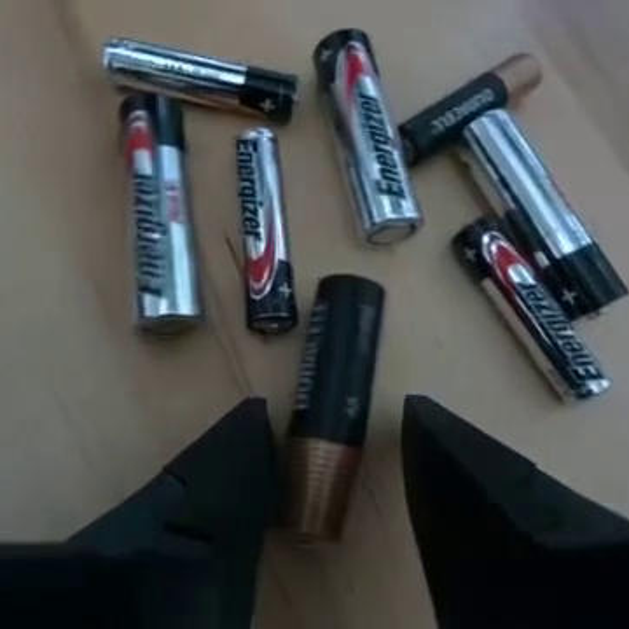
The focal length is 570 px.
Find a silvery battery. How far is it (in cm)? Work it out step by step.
Pixel: (165, 250)
Endpoints: (133, 215), (188, 211)
Size in the image = √((188 − 133)² + (215 − 211)²) = 55 px
Actual size ≈ 1.1 cm
Depth = focal length × actual size ÷ size in the image = 570 × 1.1 ÷ 55 = 11.4 cm
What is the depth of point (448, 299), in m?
0.122
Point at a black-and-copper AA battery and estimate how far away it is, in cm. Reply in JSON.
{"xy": [502, 86], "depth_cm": 13.0}
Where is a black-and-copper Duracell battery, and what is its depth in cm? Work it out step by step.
Pixel: (327, 427)
Endpoints: (304, 542), (356, 276)
Size in the image = √((356 − 304)² + (542 − 276)²) = 271 px
Actual size ≈ 4.9 cm
Depth = focal length × actual size ÷ size in the image = 570 × 4.9 ÷ 271 = 10.3 cm
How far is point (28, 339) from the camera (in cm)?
10.8
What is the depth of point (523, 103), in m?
0.141
